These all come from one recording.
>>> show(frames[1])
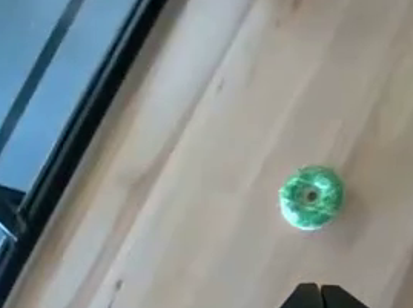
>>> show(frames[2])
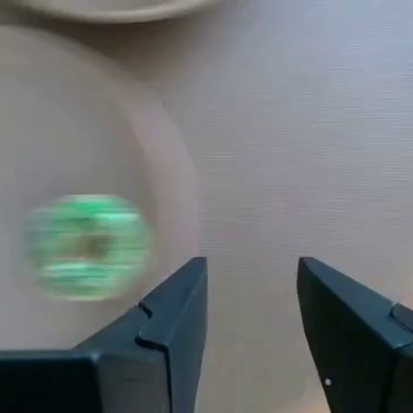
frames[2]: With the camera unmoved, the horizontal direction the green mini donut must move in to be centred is right.
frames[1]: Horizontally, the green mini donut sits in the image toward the right.
